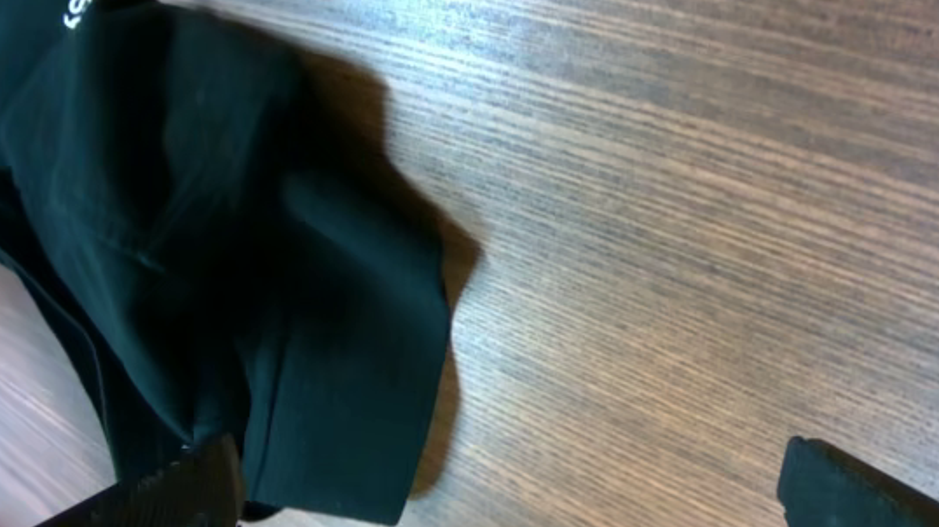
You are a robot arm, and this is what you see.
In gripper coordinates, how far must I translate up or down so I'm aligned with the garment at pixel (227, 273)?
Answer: Down: 2.0 centimetres
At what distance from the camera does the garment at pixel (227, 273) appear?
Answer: 20.5 centimetres
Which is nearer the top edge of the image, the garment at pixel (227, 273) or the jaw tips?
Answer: The garment at pixel (227, 273)
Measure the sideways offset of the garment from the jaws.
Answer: Left: 10.8 centimetres
